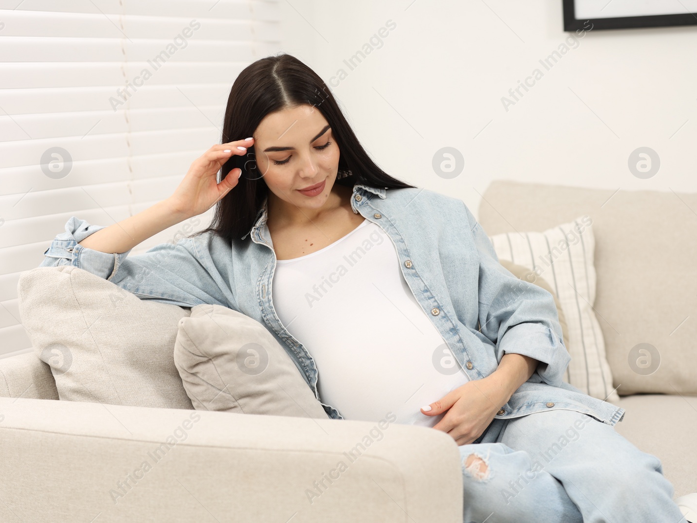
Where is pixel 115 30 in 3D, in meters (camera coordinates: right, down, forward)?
(-0.71, -0.71, 2.00)

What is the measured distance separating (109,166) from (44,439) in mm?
1151

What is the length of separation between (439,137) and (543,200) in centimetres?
63

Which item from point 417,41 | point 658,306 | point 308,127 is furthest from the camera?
point 417,41

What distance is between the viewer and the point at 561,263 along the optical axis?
1866 mm

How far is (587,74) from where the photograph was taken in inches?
87.0

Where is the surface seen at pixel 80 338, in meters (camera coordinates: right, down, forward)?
(-0.50, 0.14, 1.22)

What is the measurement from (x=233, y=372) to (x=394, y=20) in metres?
1.84

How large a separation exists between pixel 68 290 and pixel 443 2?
1.80m

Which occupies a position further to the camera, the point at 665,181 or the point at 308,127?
the point at 665,181

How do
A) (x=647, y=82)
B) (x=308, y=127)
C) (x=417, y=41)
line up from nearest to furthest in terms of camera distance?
(x=308, y=127), (x=647, y=82), (x=417, y=41)

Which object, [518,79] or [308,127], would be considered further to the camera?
[518,79]

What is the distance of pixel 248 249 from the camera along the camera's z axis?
4.88 ft

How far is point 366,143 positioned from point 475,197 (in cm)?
53

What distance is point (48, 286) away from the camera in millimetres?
1242

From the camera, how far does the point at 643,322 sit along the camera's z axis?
5.91 feet

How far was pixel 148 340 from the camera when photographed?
4.10 feet

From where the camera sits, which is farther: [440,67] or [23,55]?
[440,67]

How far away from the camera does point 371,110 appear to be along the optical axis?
8.78ft

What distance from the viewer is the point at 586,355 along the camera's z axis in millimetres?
1816

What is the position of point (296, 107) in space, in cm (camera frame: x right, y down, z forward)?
(-11, -32, 135)

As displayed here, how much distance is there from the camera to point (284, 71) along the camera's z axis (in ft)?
4.55

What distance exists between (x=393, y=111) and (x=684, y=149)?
1.06 metres
